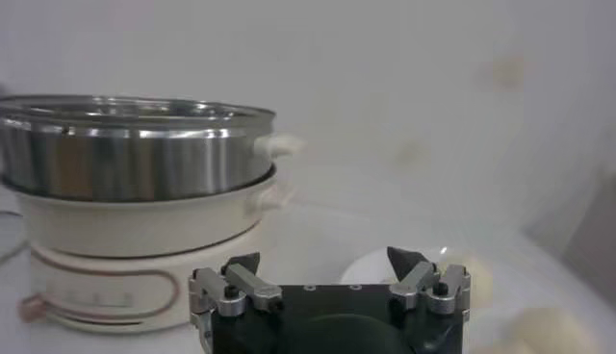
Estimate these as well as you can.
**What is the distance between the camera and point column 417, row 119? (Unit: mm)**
Looks like 612 mm.

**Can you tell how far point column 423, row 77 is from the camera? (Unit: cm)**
Point column 423, row 77 sits about 59.5 cm away.

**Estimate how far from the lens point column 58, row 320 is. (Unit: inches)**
Somewhere near 11.1 in.

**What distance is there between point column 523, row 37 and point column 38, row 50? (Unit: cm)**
Close to 101.3 cm.

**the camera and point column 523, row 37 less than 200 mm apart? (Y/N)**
N

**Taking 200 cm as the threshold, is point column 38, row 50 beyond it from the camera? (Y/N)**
N

